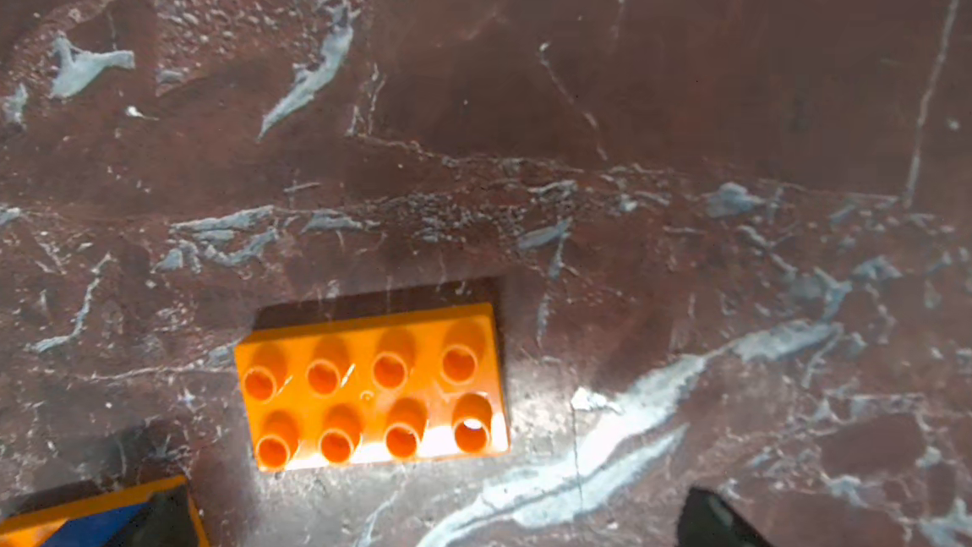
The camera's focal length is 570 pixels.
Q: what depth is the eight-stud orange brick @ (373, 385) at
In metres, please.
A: 0.137 metres
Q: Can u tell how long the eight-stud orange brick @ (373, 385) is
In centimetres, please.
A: 6.3 centimetres
